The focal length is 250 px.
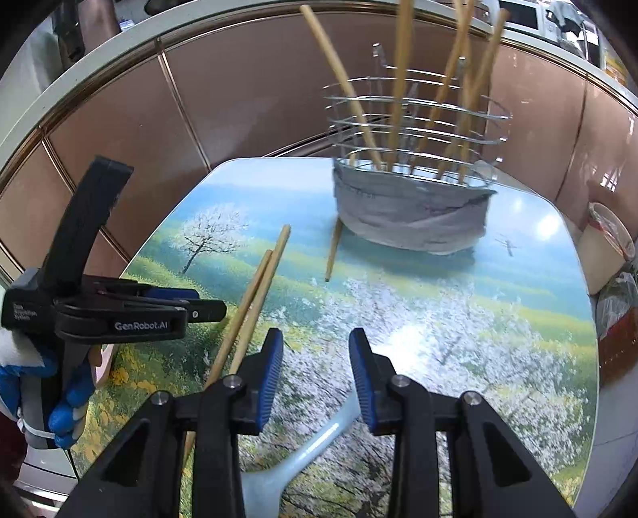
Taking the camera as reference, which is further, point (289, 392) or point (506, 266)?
point (506, 266)

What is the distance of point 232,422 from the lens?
0.193 ft

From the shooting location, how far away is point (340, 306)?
19.8 cm

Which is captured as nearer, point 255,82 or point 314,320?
point 314,320

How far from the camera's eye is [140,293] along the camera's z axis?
172 mm

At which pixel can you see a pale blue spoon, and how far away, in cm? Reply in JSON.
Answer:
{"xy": [304, 453], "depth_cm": 12.6}

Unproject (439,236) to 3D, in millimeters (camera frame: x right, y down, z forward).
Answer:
(95, -18, 178)

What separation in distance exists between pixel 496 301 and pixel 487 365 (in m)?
0.060

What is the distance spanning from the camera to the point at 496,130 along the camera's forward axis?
0.797 metres

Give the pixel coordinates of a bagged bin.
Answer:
[613,248]

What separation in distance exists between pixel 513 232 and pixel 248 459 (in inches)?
13.16

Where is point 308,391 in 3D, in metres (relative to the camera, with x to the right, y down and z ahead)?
(-0.007, 0.094, 0.157)

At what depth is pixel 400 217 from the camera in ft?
0.591

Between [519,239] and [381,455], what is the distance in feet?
0.826

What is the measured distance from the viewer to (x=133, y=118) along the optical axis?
0.913ft

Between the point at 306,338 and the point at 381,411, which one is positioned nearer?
the point at 381,411

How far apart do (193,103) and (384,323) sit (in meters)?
0.447

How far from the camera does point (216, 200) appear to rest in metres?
0.341

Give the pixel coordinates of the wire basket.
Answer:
(416, 119)

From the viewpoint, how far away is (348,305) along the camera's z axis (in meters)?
0.198
